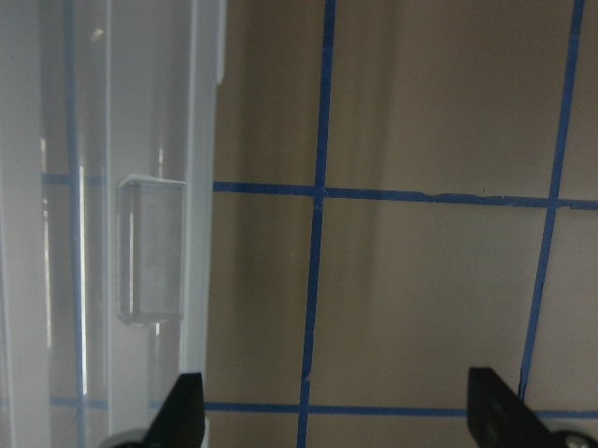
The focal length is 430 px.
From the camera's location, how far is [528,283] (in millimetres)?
455

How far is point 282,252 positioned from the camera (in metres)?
0.441

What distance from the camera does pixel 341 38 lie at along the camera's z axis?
40.4 cm

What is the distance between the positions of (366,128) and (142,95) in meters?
0.214

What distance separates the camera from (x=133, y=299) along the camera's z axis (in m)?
0.445

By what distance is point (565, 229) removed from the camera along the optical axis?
0.445 m

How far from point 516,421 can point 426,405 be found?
1.320 feet

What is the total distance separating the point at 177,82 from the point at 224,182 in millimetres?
102

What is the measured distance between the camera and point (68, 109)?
40.8cm

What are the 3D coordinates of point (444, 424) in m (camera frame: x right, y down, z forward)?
(0.159, 0.223, 0.483)

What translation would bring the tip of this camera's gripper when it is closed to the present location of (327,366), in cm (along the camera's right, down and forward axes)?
(1.7, 9.5, 30.5)

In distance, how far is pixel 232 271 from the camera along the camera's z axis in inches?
17.43

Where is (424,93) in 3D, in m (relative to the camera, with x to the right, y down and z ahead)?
(0.118, -0.125, 0.415)

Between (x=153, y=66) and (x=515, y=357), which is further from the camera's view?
(x=515, y=357)

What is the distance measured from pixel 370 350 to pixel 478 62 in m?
0.308

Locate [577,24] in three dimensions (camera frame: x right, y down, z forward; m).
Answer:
(0.262, -0.189, 0.407)

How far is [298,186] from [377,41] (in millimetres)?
154

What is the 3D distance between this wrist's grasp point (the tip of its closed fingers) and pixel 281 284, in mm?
289

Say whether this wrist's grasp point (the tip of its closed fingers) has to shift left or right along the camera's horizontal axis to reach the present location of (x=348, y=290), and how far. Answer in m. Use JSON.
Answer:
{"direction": "right", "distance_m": 0.037}

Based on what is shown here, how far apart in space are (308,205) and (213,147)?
0.357ft

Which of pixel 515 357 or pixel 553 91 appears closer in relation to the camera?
pixel 553 91

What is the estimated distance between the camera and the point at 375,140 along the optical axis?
422 mm

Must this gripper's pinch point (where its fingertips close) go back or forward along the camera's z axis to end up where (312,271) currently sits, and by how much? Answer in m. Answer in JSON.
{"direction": "forward", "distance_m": 0.285}

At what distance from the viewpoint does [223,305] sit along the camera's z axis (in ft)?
1.475

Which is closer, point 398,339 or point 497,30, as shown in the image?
point 497,30
